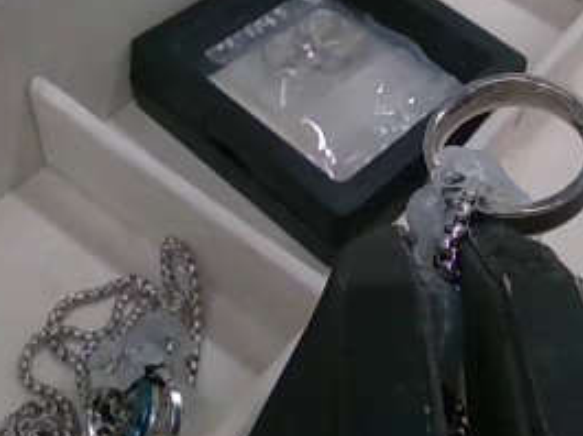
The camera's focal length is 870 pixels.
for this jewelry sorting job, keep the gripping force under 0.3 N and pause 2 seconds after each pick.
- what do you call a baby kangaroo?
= a baby kangaroo is called a joey.
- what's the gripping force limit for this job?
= under 0.3 N
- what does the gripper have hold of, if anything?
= it seems to be holding a silver ring with a chain and some cloudy, clear material attached.
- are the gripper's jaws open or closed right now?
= they look nearly closed, with just a narrow gap between them.
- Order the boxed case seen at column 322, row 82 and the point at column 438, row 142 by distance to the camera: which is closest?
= point at column 438, row 142
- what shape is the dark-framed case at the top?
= it's a square, flat case with slightly rounded corners.
